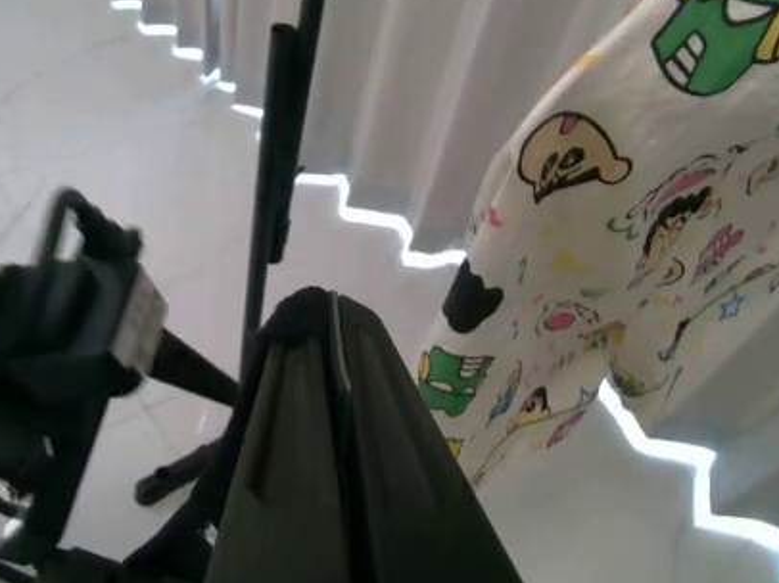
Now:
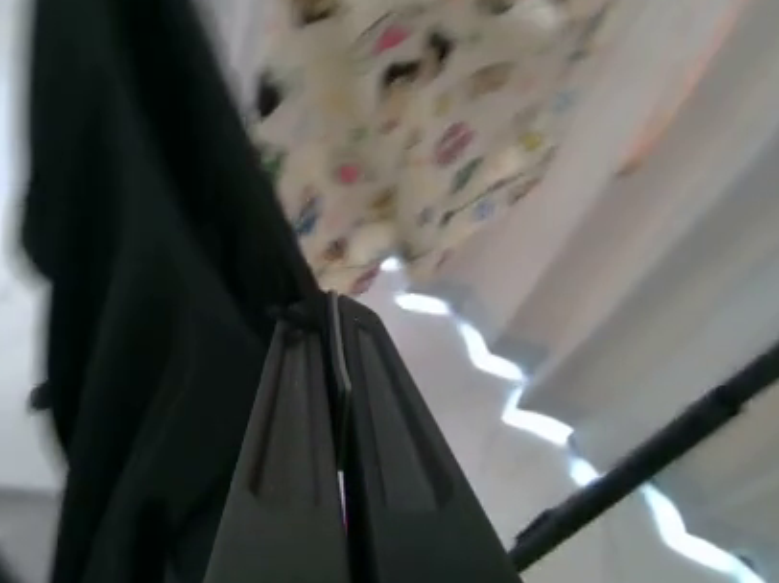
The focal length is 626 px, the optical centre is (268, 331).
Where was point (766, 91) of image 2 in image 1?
out of view
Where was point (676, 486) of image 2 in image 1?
out of view
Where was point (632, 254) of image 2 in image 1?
out of view
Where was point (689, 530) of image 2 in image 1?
out of view
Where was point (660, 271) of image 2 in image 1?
out of view
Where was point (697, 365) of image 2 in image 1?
out of view
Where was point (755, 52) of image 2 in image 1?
out of view
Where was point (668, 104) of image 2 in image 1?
out of view
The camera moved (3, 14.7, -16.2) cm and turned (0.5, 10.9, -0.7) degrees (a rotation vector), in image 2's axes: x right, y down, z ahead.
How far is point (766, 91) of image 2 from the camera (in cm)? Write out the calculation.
In image 1: out of view, so can't triangulate
Estimated depth ≈ 88.5 cm
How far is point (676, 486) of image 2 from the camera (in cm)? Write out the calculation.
In image 1: out of view, so can't triangulate
Estimated depth ≈ 124.4 cm
